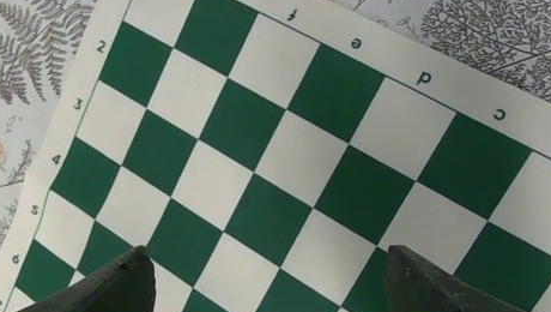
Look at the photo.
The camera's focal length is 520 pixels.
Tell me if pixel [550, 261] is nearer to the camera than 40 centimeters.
Yes
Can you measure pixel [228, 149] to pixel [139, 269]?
15.3 centimeters
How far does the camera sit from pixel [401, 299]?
13.0 centimeters
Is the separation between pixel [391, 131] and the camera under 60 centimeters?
Yes
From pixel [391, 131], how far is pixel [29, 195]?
22.6 centimeters
